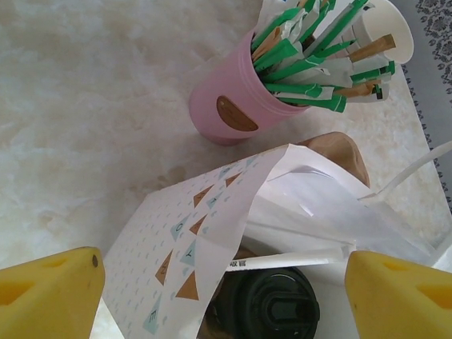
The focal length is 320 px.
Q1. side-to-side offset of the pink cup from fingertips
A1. Roughly 0.8 cm to the right.

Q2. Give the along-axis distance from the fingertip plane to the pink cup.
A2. 26.7 cm in the pointing direction.

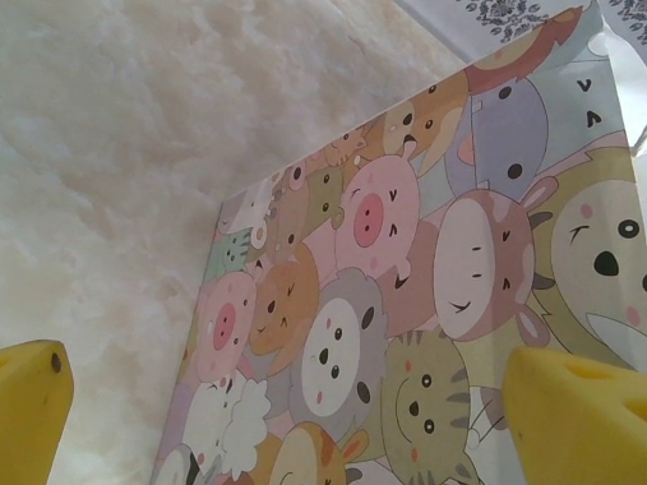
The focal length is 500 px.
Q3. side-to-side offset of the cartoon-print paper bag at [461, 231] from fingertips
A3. Roughly 6.4 cm to the right.

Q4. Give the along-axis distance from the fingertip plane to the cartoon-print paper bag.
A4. 9.0 cm in the pointing direction.

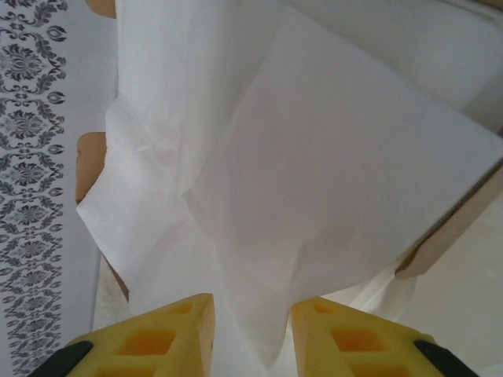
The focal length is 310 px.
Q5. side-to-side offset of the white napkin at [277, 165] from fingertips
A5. Roughly 0.8 cm to the right.

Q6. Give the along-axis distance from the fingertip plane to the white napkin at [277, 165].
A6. 3.1 cm in the pointing direction.

